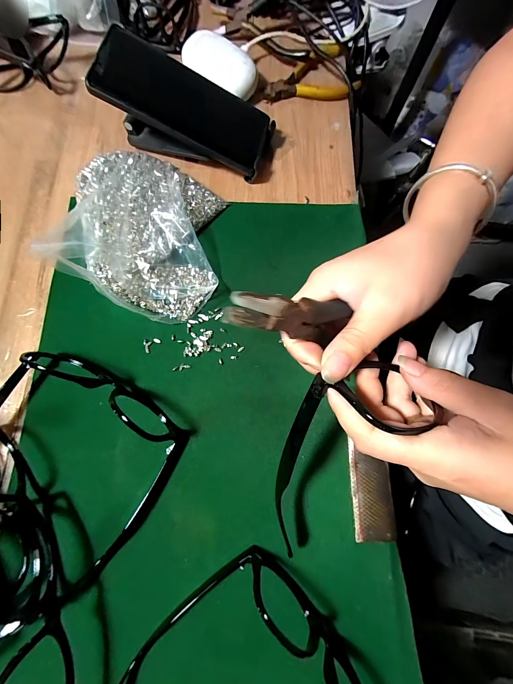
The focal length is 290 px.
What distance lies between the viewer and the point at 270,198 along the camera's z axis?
1.017ft

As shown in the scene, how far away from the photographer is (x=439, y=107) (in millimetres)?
997

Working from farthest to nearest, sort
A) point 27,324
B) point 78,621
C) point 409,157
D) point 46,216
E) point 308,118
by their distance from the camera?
point 409,157 > point 308,118 > point 46,216 > point 27,324 > point 78,621

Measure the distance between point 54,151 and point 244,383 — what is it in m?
0.34

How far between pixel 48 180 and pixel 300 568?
45.8cm

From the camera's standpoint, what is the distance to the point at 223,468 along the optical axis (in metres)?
0.25

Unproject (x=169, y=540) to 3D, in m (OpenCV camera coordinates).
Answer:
(-0.071, 0.160, 0.232)

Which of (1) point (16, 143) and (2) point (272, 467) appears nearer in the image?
(2) point (272, 467)

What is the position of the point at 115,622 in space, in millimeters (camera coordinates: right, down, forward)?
(-107, 214, 219)

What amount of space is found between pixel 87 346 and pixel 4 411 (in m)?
0.09

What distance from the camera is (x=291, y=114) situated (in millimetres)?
342

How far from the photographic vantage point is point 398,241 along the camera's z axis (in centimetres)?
15.9

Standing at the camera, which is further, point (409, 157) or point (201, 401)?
point (409, 157)

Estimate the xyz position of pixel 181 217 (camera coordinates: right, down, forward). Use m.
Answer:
(-0.074, -0.122, 0.281)

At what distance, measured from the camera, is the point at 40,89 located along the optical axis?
0.35 m

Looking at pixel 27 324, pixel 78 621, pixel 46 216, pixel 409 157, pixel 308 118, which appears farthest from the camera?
pixel 409 157

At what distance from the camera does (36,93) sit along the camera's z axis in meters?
0.35

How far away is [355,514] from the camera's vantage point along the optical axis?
235 mm

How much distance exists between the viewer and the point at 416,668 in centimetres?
20.8

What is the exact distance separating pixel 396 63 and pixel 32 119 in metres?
1.23

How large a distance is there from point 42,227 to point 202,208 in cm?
17.3

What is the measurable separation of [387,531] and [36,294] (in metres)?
0.38

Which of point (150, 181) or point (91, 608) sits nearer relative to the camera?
point (91, 608)
